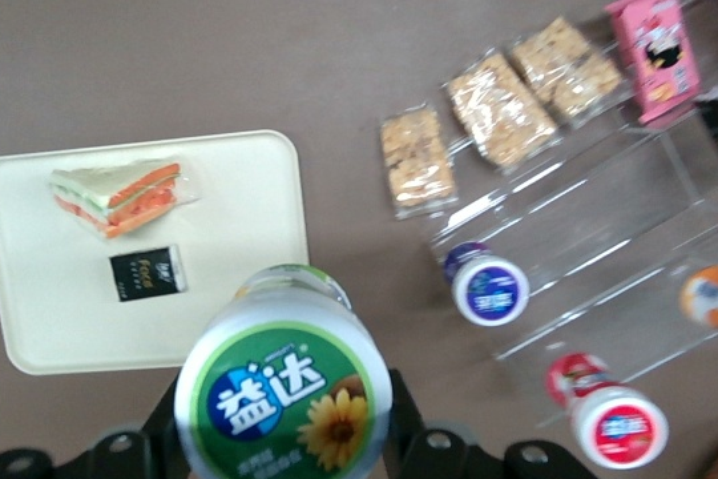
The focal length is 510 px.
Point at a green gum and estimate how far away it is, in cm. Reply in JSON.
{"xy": [283, 415], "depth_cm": 12.5}
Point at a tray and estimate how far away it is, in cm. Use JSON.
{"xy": [43, 290], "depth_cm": 61.3}
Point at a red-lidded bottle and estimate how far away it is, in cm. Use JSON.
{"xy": [613, 425], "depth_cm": 35.1}
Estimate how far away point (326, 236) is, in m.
0.583
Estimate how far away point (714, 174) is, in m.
0.542
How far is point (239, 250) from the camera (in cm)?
59.1
